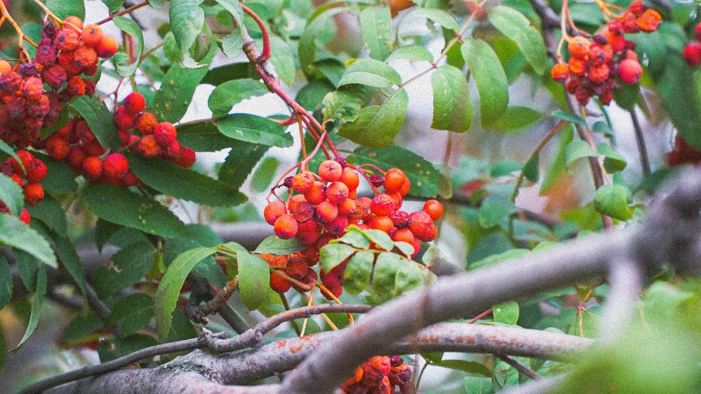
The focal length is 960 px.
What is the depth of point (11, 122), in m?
0.35
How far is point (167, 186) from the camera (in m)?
0.40
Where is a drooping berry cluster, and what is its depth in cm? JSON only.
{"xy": [339, 213], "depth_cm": 35.1}
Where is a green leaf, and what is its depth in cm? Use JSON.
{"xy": [183, 182], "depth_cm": 40.5}
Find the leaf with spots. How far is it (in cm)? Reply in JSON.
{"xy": [404, 163], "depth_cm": 41.5}
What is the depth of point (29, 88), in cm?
33.6
